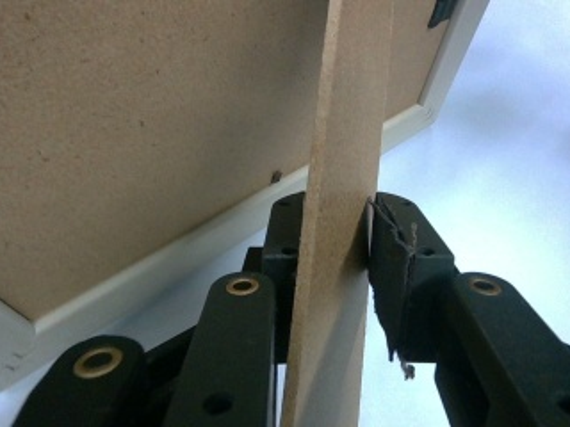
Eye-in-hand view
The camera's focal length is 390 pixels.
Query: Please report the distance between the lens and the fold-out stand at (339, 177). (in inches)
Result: 3.1 in
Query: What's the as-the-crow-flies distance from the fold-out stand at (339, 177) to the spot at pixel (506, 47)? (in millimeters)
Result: 300 mm
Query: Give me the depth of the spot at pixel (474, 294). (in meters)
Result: 0.067 m
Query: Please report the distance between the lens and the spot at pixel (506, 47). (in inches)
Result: 11.6 in
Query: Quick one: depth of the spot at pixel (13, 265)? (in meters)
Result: 0.124 m
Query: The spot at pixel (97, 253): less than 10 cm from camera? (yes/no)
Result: No
